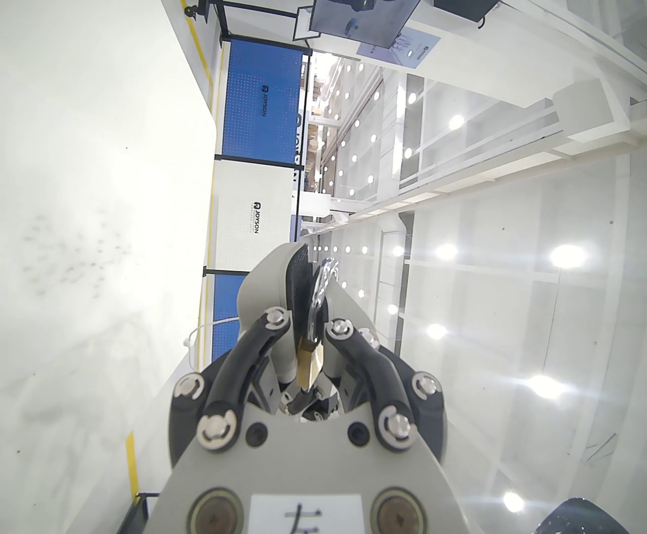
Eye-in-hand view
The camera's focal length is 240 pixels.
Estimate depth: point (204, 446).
approximately 0.05 metres
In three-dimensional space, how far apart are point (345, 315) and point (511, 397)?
approximately 5.05 metres
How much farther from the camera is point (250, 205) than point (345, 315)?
approximately 2.93 metres
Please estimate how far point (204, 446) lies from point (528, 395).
approximately 5.00 metres
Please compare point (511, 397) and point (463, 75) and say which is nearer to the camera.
point (463, 75)
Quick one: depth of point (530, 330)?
approximately 3.43 metres
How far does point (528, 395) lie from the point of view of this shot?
approximately 3.38 metres
